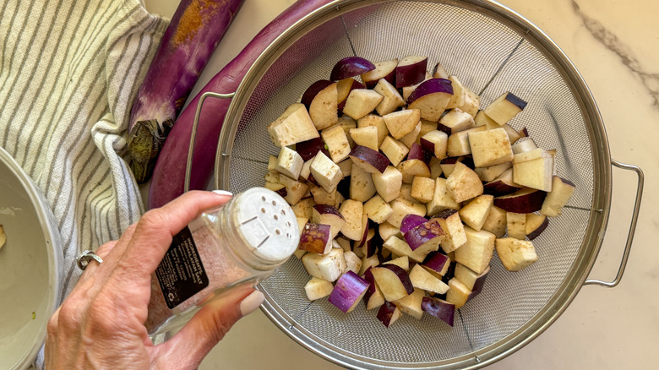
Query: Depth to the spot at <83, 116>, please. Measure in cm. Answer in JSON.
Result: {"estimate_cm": 50.6}
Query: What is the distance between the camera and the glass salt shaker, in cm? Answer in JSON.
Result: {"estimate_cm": 33.3}
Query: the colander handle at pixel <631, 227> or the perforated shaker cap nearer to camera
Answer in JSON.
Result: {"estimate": "perforated shaker cap"}
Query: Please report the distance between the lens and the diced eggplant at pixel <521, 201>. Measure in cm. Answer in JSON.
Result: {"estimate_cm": 45.4}
